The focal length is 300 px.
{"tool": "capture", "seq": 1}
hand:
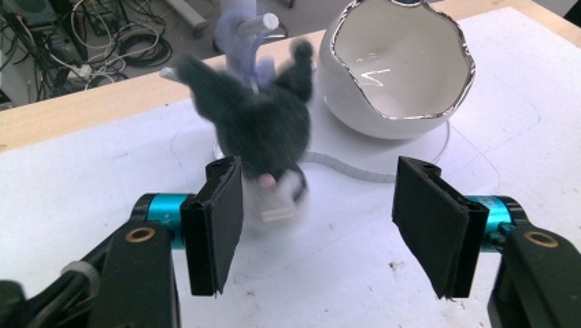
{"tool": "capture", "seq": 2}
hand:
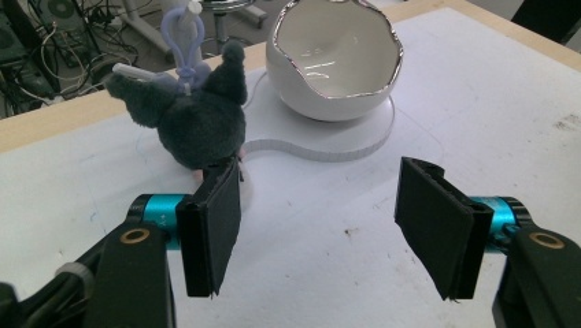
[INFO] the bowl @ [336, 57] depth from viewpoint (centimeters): 34.4
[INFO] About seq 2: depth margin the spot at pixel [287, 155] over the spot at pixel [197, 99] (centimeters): 9.9
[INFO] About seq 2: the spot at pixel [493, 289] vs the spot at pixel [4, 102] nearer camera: spot at pixel [493, 289]
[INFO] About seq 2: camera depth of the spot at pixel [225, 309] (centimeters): 21.4
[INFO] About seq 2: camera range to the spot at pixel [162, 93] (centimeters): 20.4
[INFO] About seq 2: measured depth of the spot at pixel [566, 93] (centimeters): 41.6
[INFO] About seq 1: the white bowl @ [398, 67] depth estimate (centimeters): 30.7
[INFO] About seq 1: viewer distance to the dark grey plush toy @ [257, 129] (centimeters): 17.7
